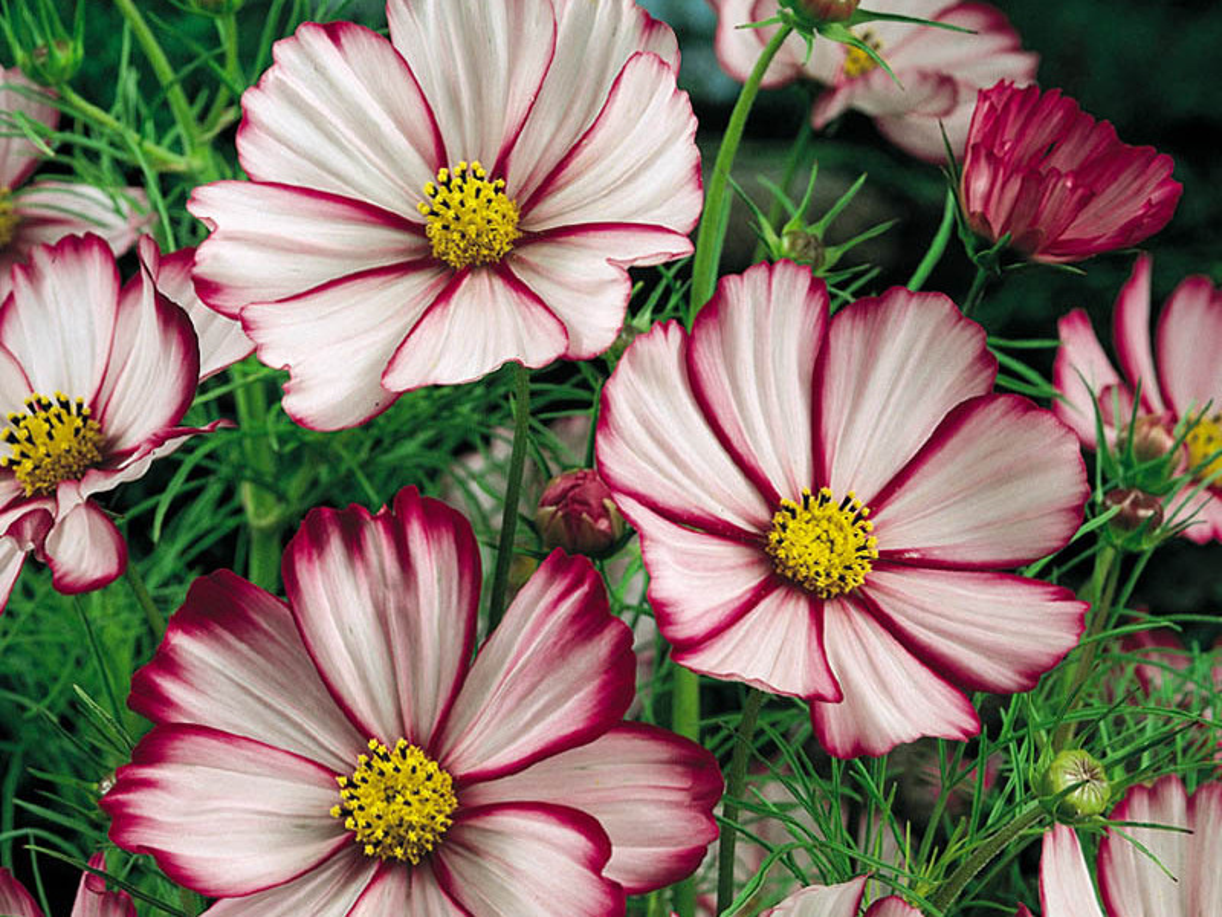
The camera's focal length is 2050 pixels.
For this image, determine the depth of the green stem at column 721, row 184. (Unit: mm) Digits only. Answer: 293
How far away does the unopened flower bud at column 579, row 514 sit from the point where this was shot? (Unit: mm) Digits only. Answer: 295
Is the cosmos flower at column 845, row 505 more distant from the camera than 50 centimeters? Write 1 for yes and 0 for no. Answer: 0
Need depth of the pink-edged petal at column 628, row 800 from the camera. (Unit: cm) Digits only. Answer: 25.9
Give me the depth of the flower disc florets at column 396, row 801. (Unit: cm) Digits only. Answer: 26.1
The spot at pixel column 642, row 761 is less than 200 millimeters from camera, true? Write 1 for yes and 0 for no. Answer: 0
